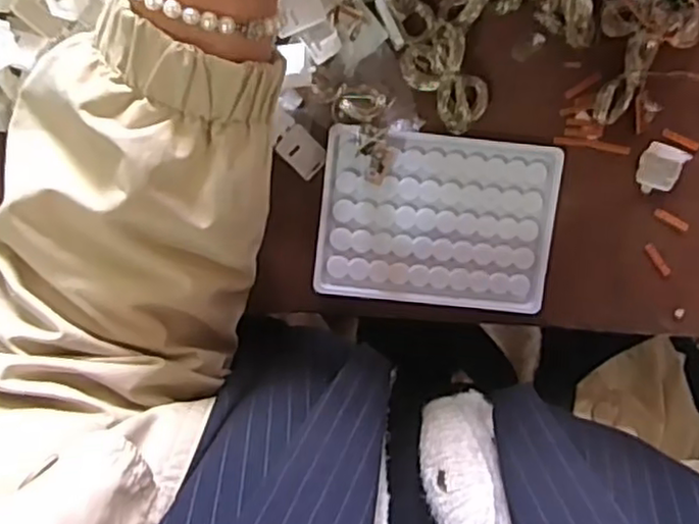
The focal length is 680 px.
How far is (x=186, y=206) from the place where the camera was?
0.922 feet

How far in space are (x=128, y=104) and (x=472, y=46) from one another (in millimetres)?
200

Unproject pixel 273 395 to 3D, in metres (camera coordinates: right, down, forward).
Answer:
(-0.035, 0.062, 0.321)

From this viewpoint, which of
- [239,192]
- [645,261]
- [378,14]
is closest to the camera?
[239,192]

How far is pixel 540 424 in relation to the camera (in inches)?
11.39

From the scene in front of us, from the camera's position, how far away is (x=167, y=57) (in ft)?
0.839

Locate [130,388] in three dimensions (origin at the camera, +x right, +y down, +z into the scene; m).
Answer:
(-0.097, 0.056, 0.303)

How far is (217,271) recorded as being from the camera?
30.9 centimetres

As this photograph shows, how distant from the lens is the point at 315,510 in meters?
0.249

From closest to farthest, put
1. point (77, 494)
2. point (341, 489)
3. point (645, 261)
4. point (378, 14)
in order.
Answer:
point (77, 494)
point (341, 489)
point (378, 14)
point (645, 261)

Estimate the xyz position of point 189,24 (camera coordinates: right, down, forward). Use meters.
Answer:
(-0.060, -0.088, 0.255)

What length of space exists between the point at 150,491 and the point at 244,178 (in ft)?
0.426

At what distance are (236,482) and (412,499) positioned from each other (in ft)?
0.255

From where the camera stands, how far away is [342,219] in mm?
385

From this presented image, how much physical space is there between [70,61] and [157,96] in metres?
0.040

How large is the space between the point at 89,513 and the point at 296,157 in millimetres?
215

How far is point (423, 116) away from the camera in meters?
0.380

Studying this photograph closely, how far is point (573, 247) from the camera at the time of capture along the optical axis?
1.287ft

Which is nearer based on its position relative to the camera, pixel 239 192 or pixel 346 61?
pixel 239 192

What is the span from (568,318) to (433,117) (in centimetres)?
14.0

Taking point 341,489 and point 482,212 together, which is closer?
point 341,489

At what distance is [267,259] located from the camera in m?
0.395
